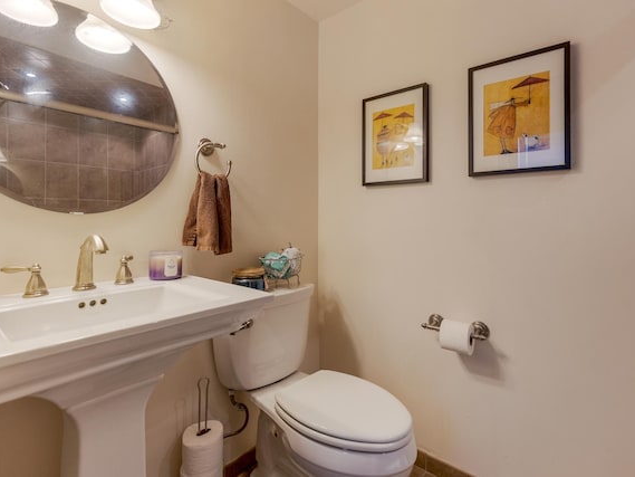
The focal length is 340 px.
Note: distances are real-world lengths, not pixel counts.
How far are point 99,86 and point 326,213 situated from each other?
1.13 m

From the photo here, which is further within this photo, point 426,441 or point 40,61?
point 426,441

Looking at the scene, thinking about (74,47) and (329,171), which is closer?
(74,47)

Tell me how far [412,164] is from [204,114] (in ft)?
2.95

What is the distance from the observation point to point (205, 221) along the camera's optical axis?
122cm

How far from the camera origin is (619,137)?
1.07 meters

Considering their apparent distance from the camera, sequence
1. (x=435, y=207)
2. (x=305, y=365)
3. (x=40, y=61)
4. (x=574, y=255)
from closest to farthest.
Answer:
(x=40, y=61) < (x=574, y=255) < (x=435, y=207) < (x=305, y=365)

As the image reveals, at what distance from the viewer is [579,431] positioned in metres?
1.15

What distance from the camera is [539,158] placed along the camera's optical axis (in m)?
1.19

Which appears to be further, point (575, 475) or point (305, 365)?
point (305, 365)

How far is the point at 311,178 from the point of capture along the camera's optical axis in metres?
1.84

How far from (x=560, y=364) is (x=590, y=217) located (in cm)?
52

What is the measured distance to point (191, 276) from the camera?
4.05 ft

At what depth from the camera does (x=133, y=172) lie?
3.75ft

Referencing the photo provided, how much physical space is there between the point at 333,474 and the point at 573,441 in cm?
84

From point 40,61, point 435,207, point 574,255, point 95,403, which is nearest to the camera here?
point 95,403

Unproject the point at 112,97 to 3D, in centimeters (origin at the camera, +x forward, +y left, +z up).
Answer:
(110, 67, 46)

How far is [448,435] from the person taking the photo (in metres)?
1.44

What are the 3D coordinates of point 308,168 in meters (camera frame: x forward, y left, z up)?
(1.82, 0.05, 0.38)

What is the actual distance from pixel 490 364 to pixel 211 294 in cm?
110

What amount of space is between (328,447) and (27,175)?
1.16 metres

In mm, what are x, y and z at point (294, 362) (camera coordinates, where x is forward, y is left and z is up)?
(1427, 99, -523)

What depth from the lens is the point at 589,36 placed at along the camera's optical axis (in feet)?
3.66
